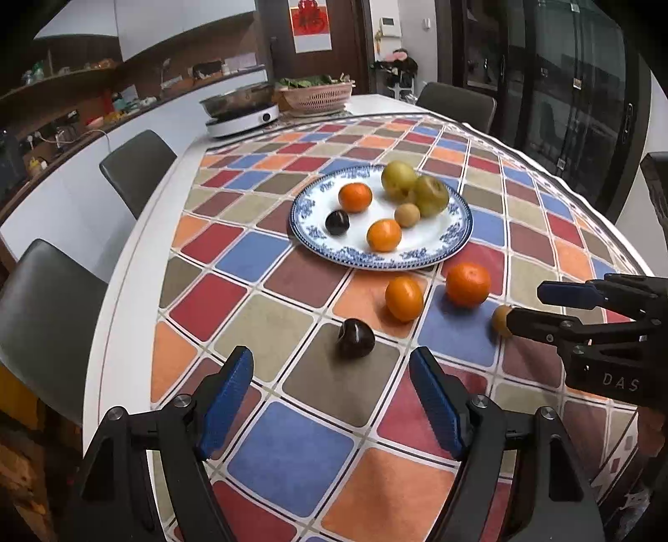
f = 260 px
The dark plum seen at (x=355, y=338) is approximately 2.7 cm in width.
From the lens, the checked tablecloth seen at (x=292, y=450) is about 14.3 cm away.
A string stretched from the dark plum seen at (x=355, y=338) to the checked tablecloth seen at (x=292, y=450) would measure 8.9 cm.
